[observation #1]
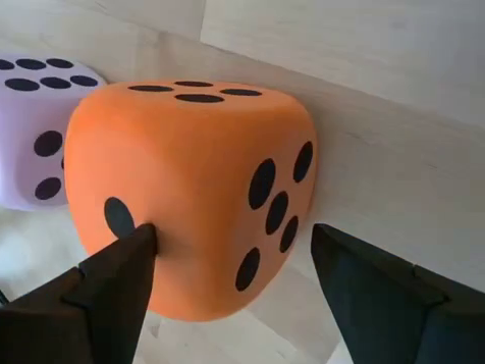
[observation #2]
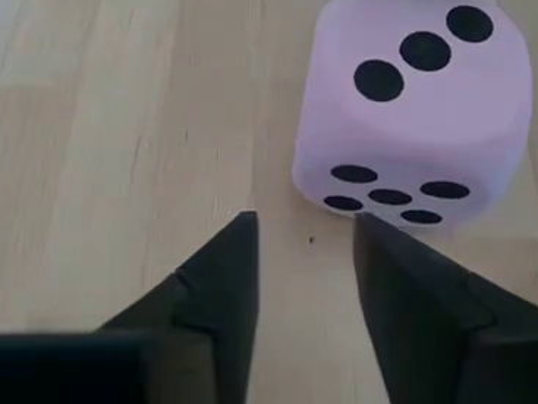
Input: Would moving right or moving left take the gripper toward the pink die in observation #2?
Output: right
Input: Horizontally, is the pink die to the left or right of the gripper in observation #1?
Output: left
